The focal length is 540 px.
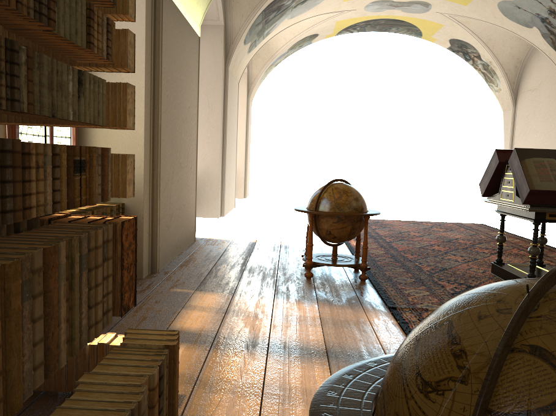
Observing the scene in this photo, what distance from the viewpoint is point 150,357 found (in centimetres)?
299

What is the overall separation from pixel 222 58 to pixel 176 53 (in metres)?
6.52

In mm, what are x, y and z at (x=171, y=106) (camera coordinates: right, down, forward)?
(-1632, -1549, 8350)

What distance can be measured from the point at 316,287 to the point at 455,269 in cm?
281

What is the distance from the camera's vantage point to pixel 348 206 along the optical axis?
303 inches

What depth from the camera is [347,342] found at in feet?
16.7

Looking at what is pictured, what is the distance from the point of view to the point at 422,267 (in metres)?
8.95

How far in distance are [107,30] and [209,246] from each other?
7.56m

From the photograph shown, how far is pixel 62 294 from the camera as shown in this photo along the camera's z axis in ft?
8.00

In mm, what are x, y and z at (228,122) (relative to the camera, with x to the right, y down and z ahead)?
(-1441, -2506, 16022)

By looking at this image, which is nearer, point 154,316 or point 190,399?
point 190,399

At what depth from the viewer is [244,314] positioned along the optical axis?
5.88 meters

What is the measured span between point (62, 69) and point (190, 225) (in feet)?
25.9

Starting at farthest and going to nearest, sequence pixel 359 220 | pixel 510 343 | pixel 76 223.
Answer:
pixel 359 220 → pixel 76 223 → pixel 510 343

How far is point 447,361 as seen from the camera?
129cm

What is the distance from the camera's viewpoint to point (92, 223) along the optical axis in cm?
319

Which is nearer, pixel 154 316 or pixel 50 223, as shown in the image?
pixel 50 223

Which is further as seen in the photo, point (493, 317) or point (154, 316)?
point (154, 316)

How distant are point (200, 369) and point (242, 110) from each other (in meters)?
19.3

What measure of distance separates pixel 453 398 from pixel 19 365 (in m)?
1.59

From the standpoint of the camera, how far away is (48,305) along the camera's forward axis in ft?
7.57

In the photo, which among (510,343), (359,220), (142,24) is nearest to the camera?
(510,343)

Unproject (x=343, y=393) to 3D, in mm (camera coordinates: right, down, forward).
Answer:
(197, 562, 1632)
